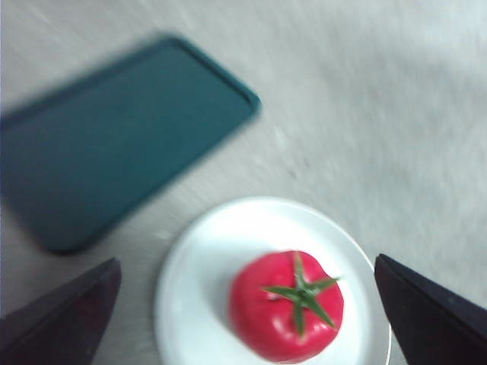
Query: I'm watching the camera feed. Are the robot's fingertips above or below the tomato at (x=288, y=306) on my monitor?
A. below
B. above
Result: B
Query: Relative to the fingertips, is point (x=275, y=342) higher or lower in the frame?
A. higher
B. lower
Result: B
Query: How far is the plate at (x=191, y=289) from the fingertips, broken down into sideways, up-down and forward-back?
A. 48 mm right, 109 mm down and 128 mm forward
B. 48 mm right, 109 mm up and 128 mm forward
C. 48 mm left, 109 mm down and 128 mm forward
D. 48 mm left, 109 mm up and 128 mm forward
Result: C
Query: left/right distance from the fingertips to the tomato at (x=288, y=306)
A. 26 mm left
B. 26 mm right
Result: B
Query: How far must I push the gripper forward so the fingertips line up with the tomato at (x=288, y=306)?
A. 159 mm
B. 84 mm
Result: B
